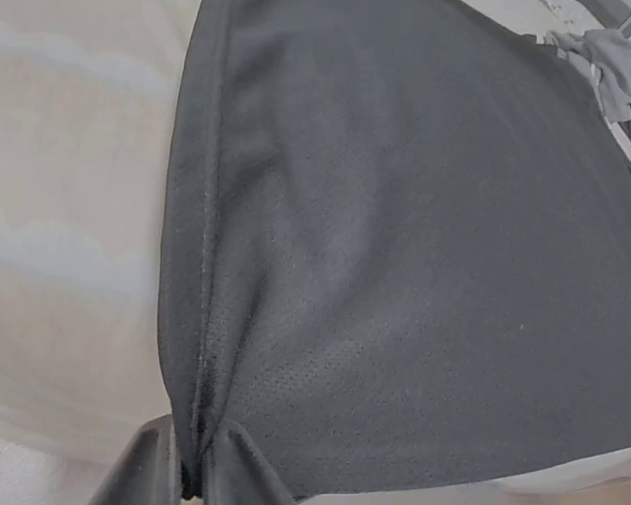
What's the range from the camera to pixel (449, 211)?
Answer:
The camera is 18.2 centimeters from pixel (449, 211).
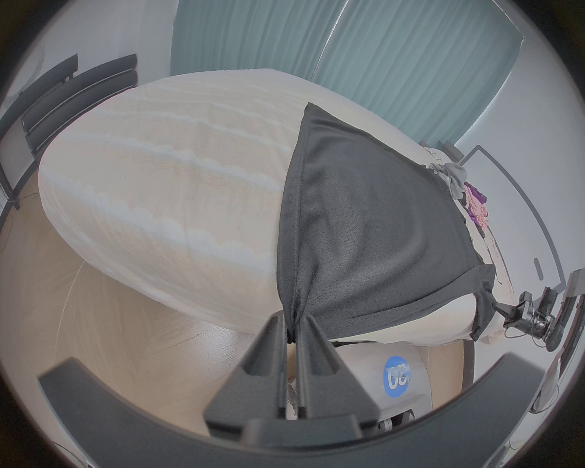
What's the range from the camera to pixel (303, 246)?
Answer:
The camera is 12.2 centimeters from pixel (303, 246).
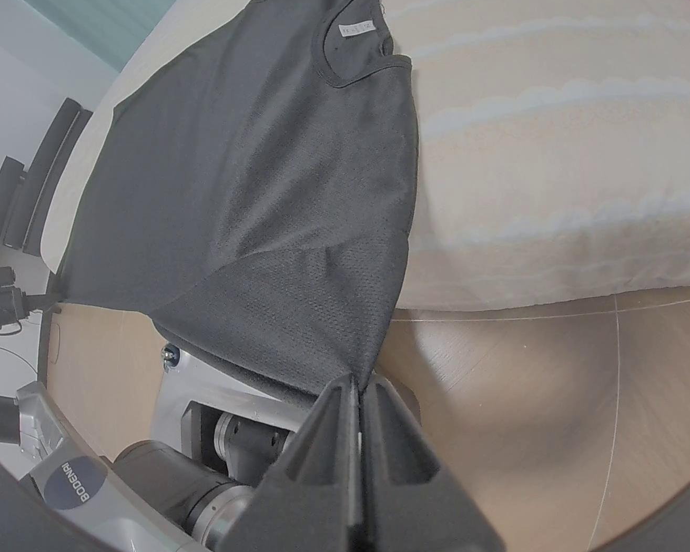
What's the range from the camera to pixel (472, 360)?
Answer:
The camera is 47.0 centimeters from pixel (472, 360).
